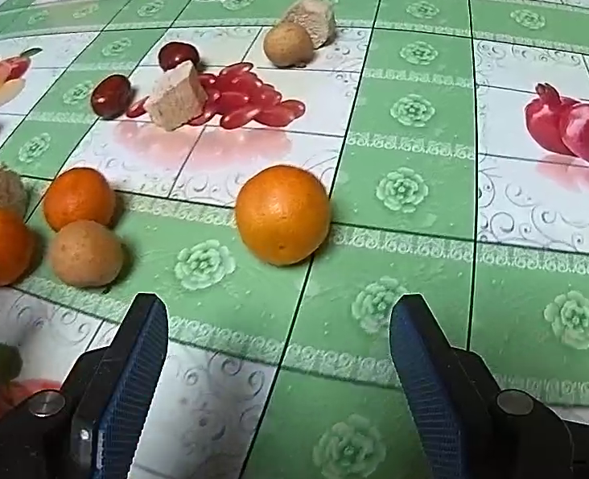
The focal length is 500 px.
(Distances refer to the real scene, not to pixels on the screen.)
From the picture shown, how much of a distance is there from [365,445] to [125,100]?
8.13 inches

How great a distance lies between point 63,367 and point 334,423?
9.6 cm

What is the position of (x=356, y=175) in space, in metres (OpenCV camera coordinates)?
(0.025, -0.026, 0.201)

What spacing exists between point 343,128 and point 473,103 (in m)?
0.065

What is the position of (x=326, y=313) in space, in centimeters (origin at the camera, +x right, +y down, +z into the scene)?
(1.1, 2.5, 16.6)

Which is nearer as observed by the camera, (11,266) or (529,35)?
(11,266)

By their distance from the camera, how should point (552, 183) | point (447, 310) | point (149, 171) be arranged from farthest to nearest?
point (149, 171), point (552, 183), point (447, 310)

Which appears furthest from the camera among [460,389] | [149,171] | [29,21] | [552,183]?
[29,21]

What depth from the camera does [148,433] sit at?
144 mm

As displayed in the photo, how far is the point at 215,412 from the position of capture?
0.483ft

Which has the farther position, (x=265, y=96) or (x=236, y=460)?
(x=265, y=96)

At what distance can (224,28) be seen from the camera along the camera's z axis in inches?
11.45

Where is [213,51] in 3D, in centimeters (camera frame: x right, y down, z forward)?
(-4.7, -11.0, 27.5)

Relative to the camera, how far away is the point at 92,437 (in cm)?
7.0

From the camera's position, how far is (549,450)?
0.066 m

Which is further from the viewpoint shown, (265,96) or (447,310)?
(265,96)

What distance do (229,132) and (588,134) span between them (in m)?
0.171

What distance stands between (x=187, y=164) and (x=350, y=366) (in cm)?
11.8

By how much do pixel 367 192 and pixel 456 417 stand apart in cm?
12.8

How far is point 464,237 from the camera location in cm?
17.7

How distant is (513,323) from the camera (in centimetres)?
15.4

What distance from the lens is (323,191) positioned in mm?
165

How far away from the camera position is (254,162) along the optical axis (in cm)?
21.3
